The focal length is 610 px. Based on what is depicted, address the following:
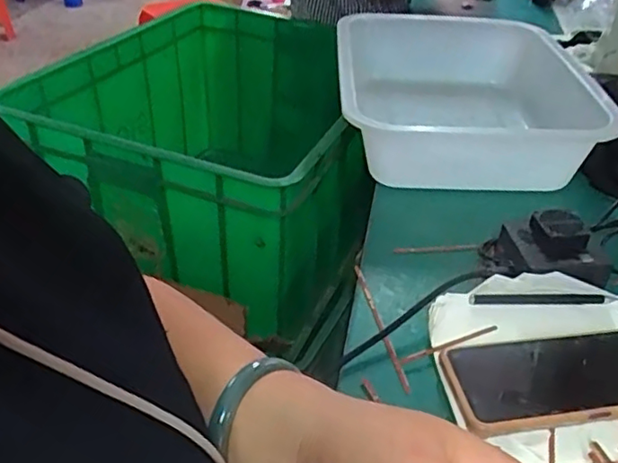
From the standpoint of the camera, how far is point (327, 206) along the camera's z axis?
3.289ft

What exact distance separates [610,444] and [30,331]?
1.216ft

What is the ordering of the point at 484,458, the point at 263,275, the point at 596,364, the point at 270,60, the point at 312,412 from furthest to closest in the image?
the point at 270,60 → the point at 263,275 → the point at 596,364 → the point at 312,412 → the point at 484,458

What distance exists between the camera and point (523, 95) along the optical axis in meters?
0.869

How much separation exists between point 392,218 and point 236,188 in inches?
9.22

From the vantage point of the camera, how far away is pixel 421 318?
19.77 inches

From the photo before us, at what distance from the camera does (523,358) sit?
45.3 centimetres

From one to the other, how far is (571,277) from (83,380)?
431 mm

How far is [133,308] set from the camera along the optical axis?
0.238 m

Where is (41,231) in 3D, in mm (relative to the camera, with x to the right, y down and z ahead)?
(-96, 0, 225)

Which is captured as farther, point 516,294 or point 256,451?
point 516,294

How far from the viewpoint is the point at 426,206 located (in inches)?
26.56

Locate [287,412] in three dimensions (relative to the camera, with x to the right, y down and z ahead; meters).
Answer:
(-0.009, 0.078, 0.264)

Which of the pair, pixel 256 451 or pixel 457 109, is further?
pixel 457 109

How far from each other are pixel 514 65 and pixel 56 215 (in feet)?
2.601

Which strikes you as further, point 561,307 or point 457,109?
point 457,109

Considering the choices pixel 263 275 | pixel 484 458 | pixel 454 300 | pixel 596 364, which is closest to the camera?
pixel 484 458

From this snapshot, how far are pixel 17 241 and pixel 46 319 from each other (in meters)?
0.030

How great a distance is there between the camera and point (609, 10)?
1209 millimetres

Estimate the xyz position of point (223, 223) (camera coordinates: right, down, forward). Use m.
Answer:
(-0.115, -0.010, 0.832)

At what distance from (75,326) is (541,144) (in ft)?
1.578

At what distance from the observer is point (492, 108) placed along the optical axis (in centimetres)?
89.2

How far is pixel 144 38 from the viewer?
48.20 inches
